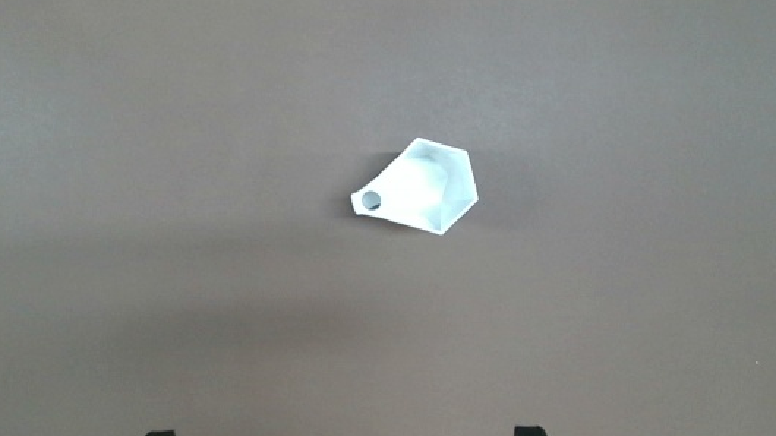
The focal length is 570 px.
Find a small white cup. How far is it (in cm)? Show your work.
Position in the image: (420, 189)
Opposite edges: (380, 174), (478, 198)
Span in the image = √((478 − 380)² + (198 − 174)²) = 101 px
Physical span ≈ 9.5 cm
Depth = focal length × physical span / span in the image = 570 × 9.5 / 101 = 53.6 cm
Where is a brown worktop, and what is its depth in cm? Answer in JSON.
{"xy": [133, 70], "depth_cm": 57.6}
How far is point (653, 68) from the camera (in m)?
0.578
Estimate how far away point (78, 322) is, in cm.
60.9
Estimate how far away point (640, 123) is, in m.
0.585
